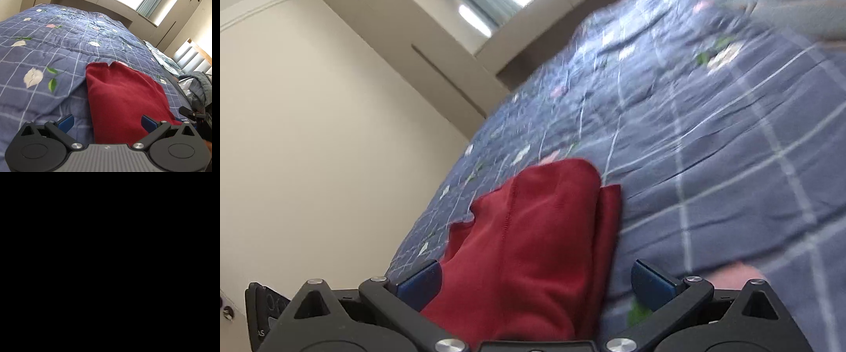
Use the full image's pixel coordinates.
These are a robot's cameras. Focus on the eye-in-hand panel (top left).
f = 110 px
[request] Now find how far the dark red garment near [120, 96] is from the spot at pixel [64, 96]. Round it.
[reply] approx 10 cm
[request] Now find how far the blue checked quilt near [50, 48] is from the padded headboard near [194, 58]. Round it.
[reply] approx 174 cm
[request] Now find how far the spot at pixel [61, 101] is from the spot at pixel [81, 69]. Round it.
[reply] approx 11 cm
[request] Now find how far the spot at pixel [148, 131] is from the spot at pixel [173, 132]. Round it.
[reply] approx 4 cm
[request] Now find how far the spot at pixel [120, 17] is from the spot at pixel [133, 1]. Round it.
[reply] approx 63 cm
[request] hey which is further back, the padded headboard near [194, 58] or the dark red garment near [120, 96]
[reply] My answer is the padded headboard.
